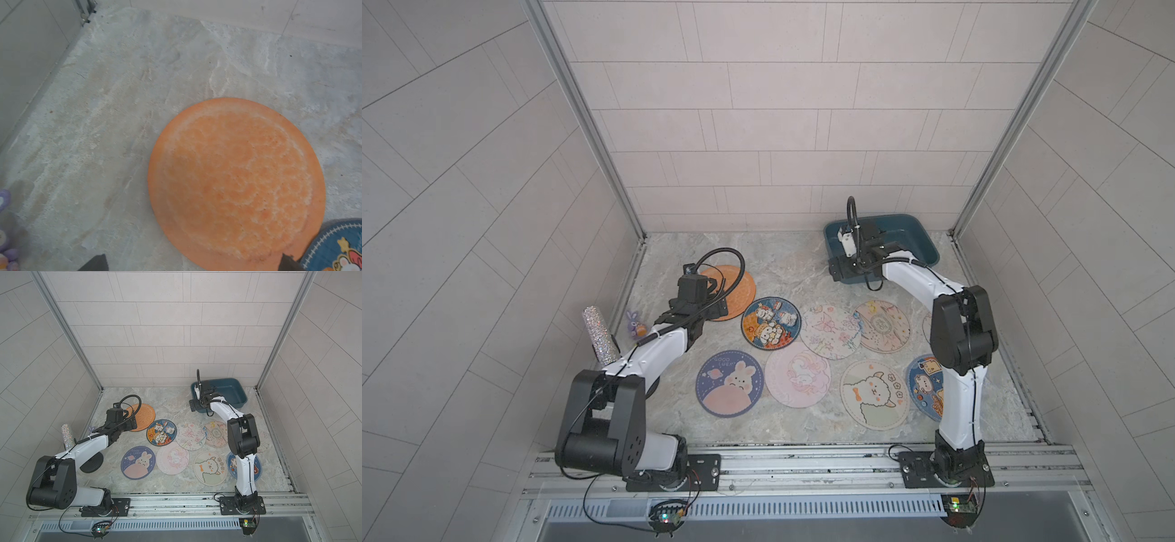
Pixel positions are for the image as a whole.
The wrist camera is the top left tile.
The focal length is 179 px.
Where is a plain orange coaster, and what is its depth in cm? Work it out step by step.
Pixel: (234, 185)
Opposite edges: (159, 135), (312, 240)
Span in pixels = √((312 - 159)² + (240 - 135)²) = 186 px
Physical span ≈ 20.4 cm
Depth = focal length · physical span / span in pixels = 179 · 20.4 / 186 = 19.6 cm
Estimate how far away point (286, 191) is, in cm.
20.4
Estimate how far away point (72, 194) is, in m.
0.20
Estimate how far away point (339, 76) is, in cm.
28.2
